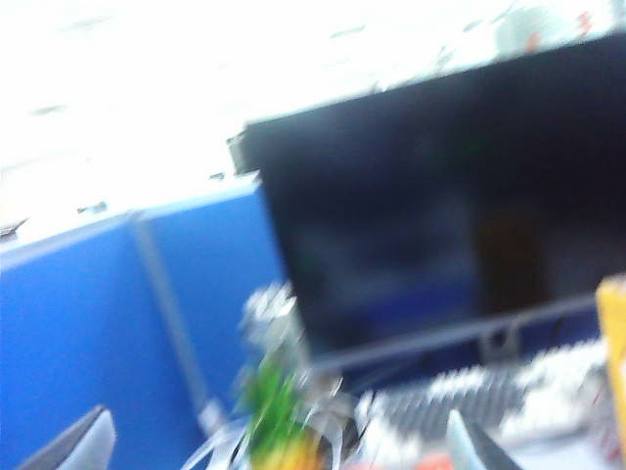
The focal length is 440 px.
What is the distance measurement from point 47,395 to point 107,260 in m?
0.229

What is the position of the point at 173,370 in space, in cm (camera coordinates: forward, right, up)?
(73.9, -24.5, -22.3)

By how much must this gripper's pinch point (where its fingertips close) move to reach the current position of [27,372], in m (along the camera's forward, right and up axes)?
(0.314, -0.260, -0.087)

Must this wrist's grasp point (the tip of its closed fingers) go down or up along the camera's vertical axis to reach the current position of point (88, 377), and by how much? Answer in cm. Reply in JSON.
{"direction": "down", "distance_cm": 12.1}

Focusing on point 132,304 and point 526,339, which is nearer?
point 132,304

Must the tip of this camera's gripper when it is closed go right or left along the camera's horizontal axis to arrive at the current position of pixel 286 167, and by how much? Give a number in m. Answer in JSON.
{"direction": "left", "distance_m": 0.036}

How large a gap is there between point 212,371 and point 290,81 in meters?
3.403

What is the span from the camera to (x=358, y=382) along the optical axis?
2.444 ft

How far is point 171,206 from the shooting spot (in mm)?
741

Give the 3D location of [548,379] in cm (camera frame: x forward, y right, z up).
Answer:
(68.3, 34.7, -21.9)

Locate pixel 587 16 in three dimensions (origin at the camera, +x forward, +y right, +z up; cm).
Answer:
(269.4, 161.4, 133.5)

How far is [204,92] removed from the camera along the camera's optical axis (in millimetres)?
4082

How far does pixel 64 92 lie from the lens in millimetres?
4012

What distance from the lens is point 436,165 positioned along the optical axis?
579 millimetres

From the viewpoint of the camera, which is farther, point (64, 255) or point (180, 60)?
point (180, 60)

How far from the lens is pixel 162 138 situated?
413.9cm

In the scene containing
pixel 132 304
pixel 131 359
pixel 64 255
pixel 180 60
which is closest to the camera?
pixel 64 255

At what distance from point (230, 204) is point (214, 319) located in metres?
0.204

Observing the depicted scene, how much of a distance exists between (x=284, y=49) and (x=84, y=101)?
188.5 cm

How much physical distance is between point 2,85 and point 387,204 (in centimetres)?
459.0

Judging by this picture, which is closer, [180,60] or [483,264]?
[483,264]

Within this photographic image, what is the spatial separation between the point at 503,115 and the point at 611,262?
0.263m

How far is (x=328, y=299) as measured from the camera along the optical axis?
0.608 metres

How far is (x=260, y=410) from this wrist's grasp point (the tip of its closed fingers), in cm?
51.7

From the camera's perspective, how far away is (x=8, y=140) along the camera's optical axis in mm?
4047

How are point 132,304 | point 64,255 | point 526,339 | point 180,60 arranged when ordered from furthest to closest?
point 180,60 → point 526,339 → point 132,304 → point 64,255

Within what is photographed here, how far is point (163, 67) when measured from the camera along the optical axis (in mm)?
4026
